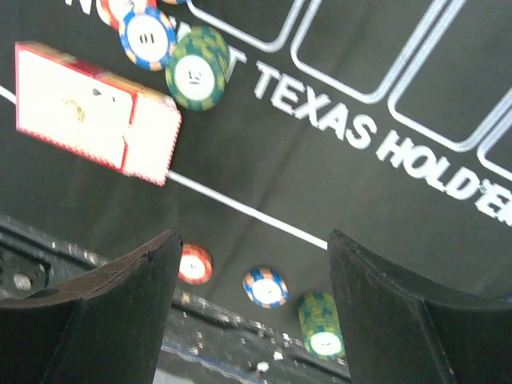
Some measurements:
How far off is the red chip at (196, 259) from the hand's fingertips?
(A) 37.3 cm (B) 17.0 cm
Answer: B
